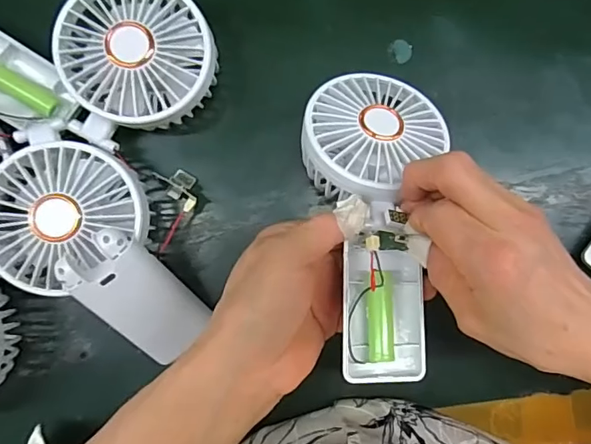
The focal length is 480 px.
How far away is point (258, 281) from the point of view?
0.742 feet

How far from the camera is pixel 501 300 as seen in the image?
19.4 centimetres

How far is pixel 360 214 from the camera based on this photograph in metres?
0.25

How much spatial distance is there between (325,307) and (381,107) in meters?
0.12

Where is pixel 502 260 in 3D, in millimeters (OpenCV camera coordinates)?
(88, 16, 190)

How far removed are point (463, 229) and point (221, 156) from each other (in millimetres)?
190

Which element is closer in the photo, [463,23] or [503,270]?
[503,270]

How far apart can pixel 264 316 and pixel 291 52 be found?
196mm

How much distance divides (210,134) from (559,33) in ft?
0.86

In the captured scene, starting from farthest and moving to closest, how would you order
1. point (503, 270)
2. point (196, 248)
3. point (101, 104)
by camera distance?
point (196, 248) > point (101, 104) > point (503, 270)

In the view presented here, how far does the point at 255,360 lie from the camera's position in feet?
0.74

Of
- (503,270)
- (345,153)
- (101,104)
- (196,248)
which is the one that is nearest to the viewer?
(503,270)

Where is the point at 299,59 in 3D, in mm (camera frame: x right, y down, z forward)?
(4, -113, 334)

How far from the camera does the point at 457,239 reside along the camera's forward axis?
208 millimetres

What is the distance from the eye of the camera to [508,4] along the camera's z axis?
326 millimetres

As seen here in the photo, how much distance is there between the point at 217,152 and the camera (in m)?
0.34

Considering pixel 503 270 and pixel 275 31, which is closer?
pixel 503 270

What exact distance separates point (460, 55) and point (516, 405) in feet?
0.82

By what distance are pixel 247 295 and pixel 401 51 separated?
20.9cm

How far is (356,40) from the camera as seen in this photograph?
334mm

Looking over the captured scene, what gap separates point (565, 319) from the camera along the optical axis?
0.20 metres

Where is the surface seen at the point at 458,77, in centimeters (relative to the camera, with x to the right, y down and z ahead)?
(11.6, -10.3, 32.5)
